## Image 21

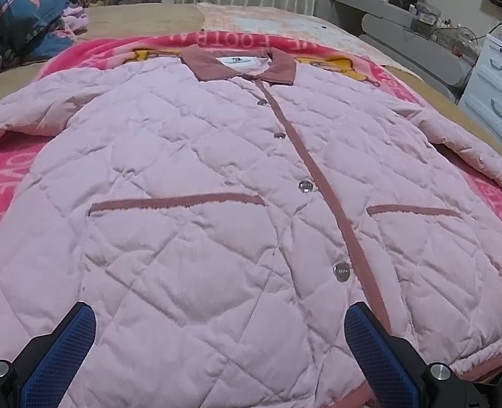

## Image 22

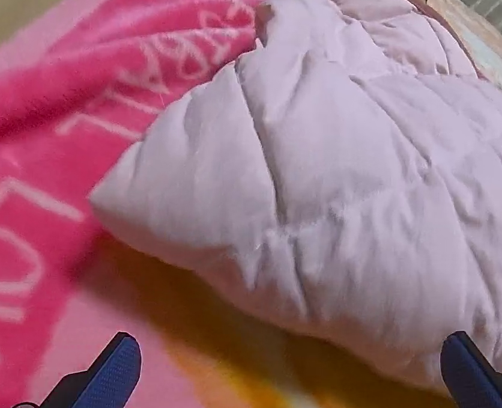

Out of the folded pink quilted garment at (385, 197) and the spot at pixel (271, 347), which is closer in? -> the folded pink quilted garment at (385, 197)
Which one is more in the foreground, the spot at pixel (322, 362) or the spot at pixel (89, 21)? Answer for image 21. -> the spot at pixel (322, 362)
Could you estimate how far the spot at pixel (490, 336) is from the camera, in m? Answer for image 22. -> 0.127 metres
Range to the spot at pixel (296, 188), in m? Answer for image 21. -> 0.287 metres
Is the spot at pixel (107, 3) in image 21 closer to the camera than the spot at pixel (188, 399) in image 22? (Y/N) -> N
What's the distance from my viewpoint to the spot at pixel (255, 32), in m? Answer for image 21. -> 0.949 metres
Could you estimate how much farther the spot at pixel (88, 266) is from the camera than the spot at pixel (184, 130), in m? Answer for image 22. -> 0.036 metres
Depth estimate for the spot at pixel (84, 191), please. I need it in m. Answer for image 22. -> 0.185 metres
